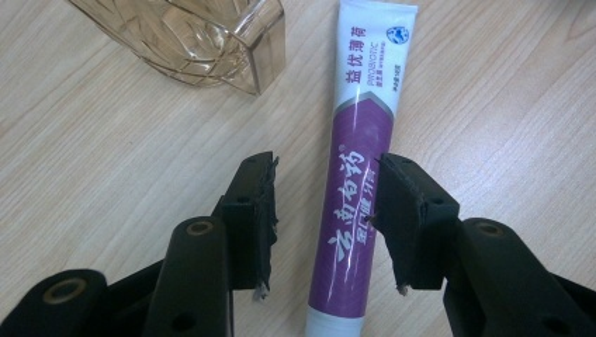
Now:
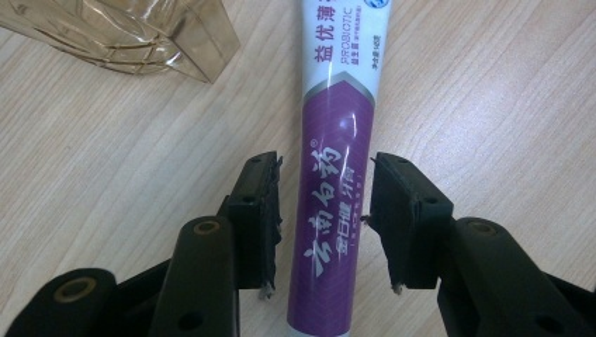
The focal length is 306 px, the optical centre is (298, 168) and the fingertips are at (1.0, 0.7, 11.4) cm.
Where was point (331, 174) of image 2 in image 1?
[355, 174]
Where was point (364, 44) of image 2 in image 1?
[387, 71]
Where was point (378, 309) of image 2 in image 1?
[387, 309]
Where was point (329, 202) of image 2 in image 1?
[352, 197]
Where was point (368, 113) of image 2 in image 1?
[389, 126]
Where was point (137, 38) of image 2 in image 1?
[206, 54]
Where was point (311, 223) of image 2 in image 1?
[335, 215]
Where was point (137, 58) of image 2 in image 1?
[202, 71]
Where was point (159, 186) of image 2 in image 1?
[203, 180]
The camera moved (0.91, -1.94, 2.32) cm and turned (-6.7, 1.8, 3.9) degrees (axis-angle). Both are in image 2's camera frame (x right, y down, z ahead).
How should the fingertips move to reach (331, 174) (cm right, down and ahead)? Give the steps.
Same point in image 1: (355, 174)
Lens distortion: small
With the camera's turn undone = (355, 174) rotated by (6.7, -1.8, -3.9) degrees = (344, 135)
Shift in y = 135 - 174 = -39 px
Pixels from centre = 135 - 168 = -33 px
Depth = (focal length × move down - pixels from centre × move ahead) / shift = (306 × (-1.94) - (-33) × 2.32) / (-39) = (-593.64 - (-76.56)) / (-39) = -517.08 / (-39) = 13.3 cm
Right of the camera = (x - centre x) × depth / focal length = (331 - 298) × 13.3 / 306 = 1.4 cm
Down from the camera = (y - centre y) × depth / focal length = (174 - 168) × 13.3 / 306 = 0.3 cm
Offset = (right, down, depth) - fingertips = (1.4, 0.3, 13.3) - (1.0, 0.7, 11.4) = (0.4, -0.4, 1.9) cm
Between the fingers? no
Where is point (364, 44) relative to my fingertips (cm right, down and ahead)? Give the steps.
Same point in image 1: (387, 71)
Lens distortion: small
With the camera's turn undone = (387, 71) rotated by (6.7, -1.8, -3.9) degrees = (372, 25)
Shift in y = 25 - 44 = -19 px
Pixels from centre = 25 - 168 = -143 px
Depth = (focal length × move down - pixels from centre × move ahead) / shift = (306 × (-1.94) - (-143) × 2.32) / (-19) = (-593.64 - (-331.76)) / (-19) = -261.88 / (-19) = 13.8 cm
Right of the camera = (x - centre x) × depth / focal length = (364 - 298) × 13.8 / 306 = 3.0 cm
Down from the camera = (y - centre y) × depth / focal length = (44 - 168) × 13.8 / 306 = -5.6 cm
Offset = (right, down, depth) - fingertips = (3.0, -5.6, 13.8) - (1.0, 0.7, 11.4) = (2.0, -6.3, 2.4) cm
Between the fingers? no
